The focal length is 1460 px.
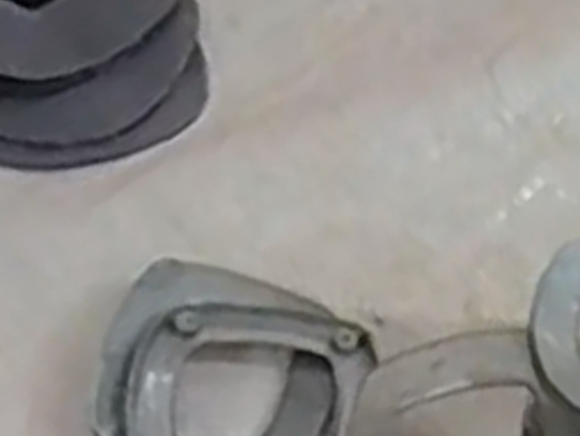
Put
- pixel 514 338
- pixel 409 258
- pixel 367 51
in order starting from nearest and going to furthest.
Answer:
pixel 514 338 < pixel 409 258 < pixel 367 51

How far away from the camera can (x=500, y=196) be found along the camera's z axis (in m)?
0.42

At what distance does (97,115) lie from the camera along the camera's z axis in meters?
0.43

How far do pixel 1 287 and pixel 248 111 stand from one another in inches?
3.58

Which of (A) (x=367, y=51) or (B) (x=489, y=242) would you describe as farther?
(A) (x=367, y=51)

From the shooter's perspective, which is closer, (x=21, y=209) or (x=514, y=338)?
(x=514, y=338)

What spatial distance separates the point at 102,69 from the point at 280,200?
7.3 cm

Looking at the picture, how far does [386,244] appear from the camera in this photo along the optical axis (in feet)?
1.34

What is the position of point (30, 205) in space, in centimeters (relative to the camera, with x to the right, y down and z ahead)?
(-7.2, -0.4, 41.7)

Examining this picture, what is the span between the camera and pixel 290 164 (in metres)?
0.42

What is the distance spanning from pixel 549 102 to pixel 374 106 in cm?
5.2

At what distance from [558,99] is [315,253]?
0.296 ft

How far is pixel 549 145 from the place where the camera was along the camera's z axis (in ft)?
1.40

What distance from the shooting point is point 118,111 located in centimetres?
43.7

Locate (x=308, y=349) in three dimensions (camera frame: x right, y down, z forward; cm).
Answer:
(0.5, 3.4, 37.6)

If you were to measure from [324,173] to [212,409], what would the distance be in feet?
0.27

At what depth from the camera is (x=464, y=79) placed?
0.44 m

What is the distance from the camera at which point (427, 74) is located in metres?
0.44

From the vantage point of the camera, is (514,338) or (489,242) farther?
(489,242)

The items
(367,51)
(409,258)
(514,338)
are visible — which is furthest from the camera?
(367,51)

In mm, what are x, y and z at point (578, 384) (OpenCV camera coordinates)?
(64, 37, 323)

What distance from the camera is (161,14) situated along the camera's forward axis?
0.46m

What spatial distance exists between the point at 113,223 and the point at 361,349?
0.08 m
